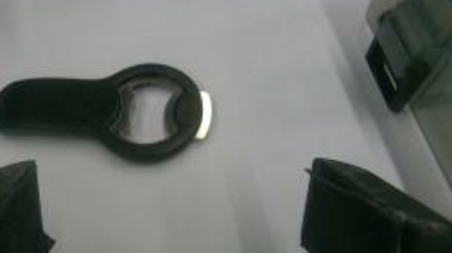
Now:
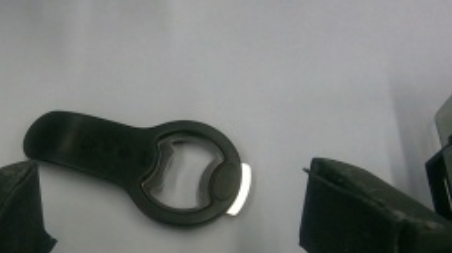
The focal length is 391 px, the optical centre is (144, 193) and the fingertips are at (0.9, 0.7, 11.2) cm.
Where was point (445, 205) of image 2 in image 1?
[390, 88]
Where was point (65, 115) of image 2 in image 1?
[25, 84]
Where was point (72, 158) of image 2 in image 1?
[38, 120]
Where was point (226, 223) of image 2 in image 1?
[196, 147]
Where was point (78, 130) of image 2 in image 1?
[39, 94]
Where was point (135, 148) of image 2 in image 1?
[98, 97]
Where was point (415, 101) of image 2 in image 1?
[346, 9]
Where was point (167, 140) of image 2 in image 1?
[127, 86]
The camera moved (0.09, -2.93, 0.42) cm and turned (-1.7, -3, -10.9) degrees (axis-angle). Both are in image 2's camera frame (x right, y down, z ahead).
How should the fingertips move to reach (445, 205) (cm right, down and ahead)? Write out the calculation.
Match in image 1: (390, 88)
Lens distortion: small
Corrected for the turn = (390, 88) rotated by (1.7, 3, 10.9) degrees = (439, 124)
Shift in y = 124 - 205 = -81 px
Pixels from centre = 124 - 193 = -69 px
Depth = (focal length × move down - pixels from centre × move ahead) / shift = (391 × (-2.93) - (-69) × 0.42) / (-81) = (-1145.63 - (-28.98)) / (-81) = -1116.65 / (-81) = 13.8 cm
Right of the camera = (x - centre x) × depth / focal length = (445 - 144) × 13.8 / 391 = 10.6 cm
Down from the camera = (y - centre y) × depth / focal length = (205 - 193) × 13.8 / 391 = 0.4 cm
Offset = (right, down, depth) - fingertips = (10.6, 0.4, 13.8) - (0.9, 0.7, 11.2) = (9.7, -0.3, 2.6) cm
Between the fingers? no
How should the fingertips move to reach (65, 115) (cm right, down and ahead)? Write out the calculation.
Match in image 1: (25, 84)
Lens distortion: small
Corrected for the turn = (25, 84) rotated by (1.7, 3, 10.9) degrees = (70, 54)
Shift in y = 54 - 115 = -61 px
Pixels from centre = 54 - 193 = -139 px
Depth = (focal length × move down - pixels from centre × move ahead) / shift = (391 × (-2.93) - (-139) × 0.42) / (-61) = (-1145.63 - (-58.38)) / (-61) = -1087.25 / (-61) = 17.8 cm
Right of the camera = (x - centre x) × depth / focal length = (65 - 144) × 17.8 / 391 = -3.6 cm
Down from the camera = (y - centre y) × depth / focal length = (115 - 193) × 17.8 / 391 = -3.6 cm
Offset = (right, down, depth) - fingertips = (-3.6, -3.6, 17.8) - (0.9, 0.7, 11.2) = (-4.5, -4.3, 6.6) cm
Between the fingers? no
